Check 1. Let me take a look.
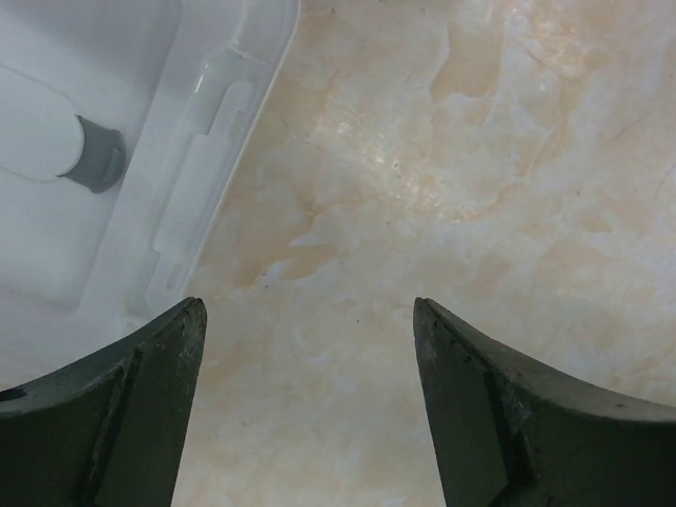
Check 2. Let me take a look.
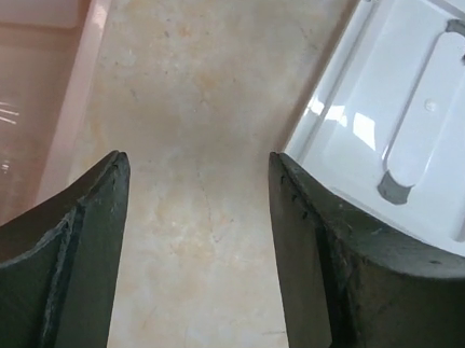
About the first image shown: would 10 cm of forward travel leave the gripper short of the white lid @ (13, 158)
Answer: no
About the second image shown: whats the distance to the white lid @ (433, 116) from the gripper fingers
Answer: Around 36.9 cm to the white lid @ (433, 116).
